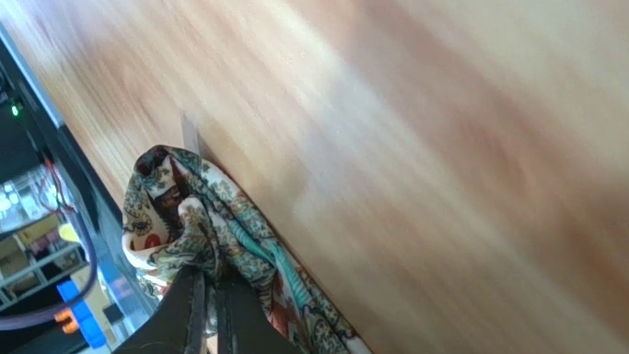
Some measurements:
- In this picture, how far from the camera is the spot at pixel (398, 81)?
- 7.2 centimeters
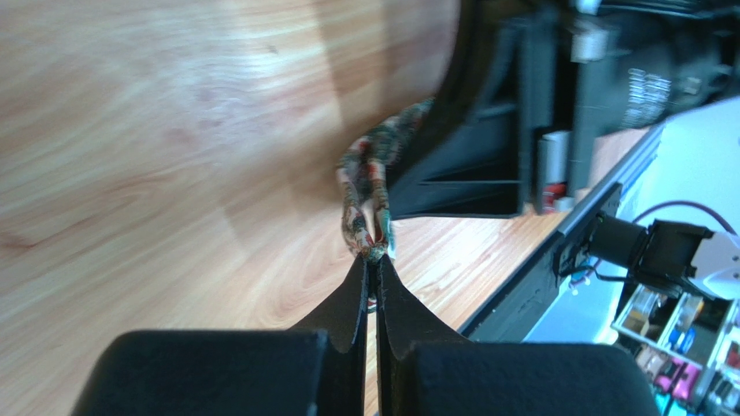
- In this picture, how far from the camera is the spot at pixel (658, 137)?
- 65.6 centimeters
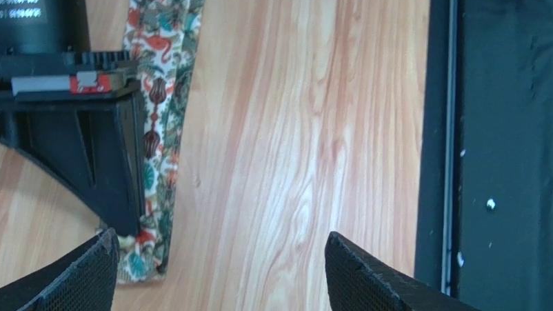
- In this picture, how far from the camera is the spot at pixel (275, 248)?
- 28.0 centimeters
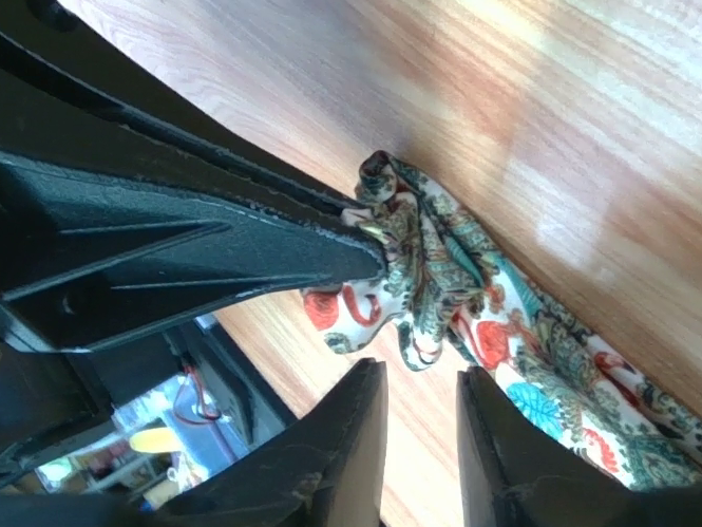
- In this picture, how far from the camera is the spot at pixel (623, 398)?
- 12.9 centimeters
